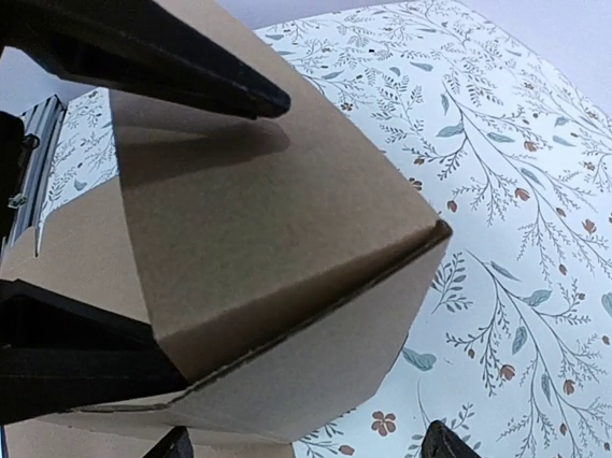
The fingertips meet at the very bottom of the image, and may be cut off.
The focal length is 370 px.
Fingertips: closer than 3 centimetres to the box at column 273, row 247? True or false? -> false
